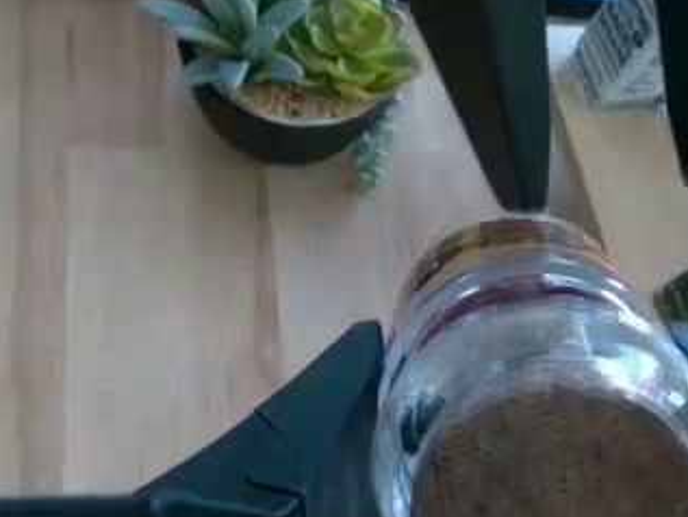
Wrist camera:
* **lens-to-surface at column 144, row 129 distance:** 354 mm
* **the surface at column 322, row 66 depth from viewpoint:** 293 mm
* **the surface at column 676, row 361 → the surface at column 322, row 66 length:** 242 mm
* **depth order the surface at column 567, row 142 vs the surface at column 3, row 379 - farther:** the surface at column 567, row 142
